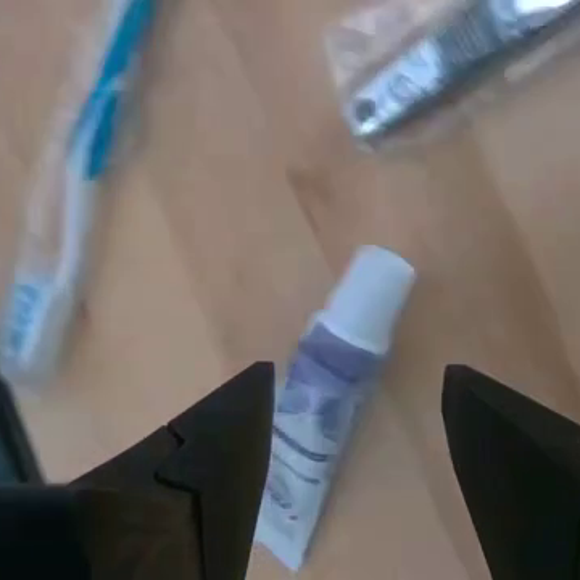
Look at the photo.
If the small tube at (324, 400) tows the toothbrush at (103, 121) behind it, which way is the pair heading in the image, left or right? right
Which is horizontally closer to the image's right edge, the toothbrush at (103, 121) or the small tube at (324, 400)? the small tube
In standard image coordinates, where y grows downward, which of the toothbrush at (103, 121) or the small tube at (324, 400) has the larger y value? the small tube
